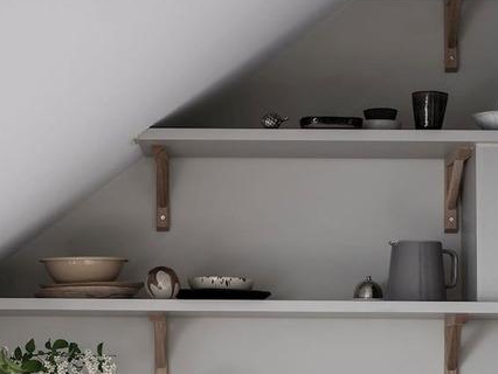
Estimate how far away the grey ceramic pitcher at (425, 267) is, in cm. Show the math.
Edge pixels: (388, 270), (457, 270)
Physical span ≈ 17.9 cm
Apparent span = 457 − 388 = 69 px
Focal length ≈ 1320 px
Depth = focal length × physical span / apparent span = 1320 × 17.9 / 69 = 342.4 cm
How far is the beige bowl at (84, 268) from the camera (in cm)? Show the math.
Edge pixels: (41, 263), (127, 263)
Physical span ≈ 21.7 cm
Apparent span = 127 − 41 = 86 px
Depth = focal length × physical span / apparent span = 1320 × 21.7 / 86 = 333.1 cm
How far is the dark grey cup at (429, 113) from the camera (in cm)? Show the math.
Edge pixels: (430, 90), (430, 131)
Physical span ≈ 10.4 cm
Apparent span = 131 − 90 = 41 px
Depth = focal length × physical span / apparent span = 1320 × 10.4 / 41 = 334.8 cm
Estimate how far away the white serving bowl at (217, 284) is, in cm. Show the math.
Edge pixels: (189, 282), (252, 283)
Physical span ≈ 15.8 cm
Apparent span = √((252 − 189)² + (283 − 282)²) = 63 px
Depth = focal length × physical span / apparent span = 1320 × 15.8 / 63 = 331.0 cm
